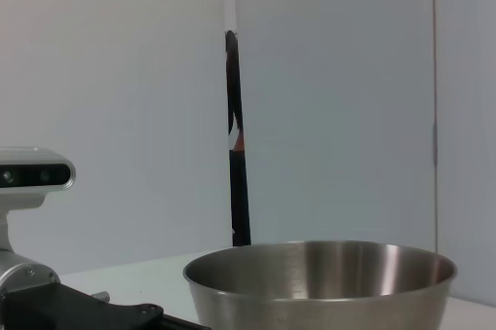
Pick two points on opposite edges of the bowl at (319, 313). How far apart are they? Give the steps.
Real size ≈ 18.2 cm
Opposite edges: (200, 318), (441, 318)
Size in pixels = 441 − 200 = 241 px
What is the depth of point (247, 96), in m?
1.023
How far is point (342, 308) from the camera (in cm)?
39.9
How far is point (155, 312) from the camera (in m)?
0.366
